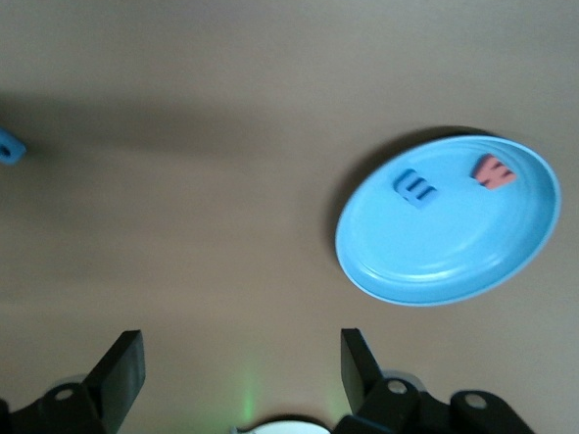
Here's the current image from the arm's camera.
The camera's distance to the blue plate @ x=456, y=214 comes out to 361 millimetres.
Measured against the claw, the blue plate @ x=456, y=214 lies right.
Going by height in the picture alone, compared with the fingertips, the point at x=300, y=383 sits lower.
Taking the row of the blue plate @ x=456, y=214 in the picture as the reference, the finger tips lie below it.
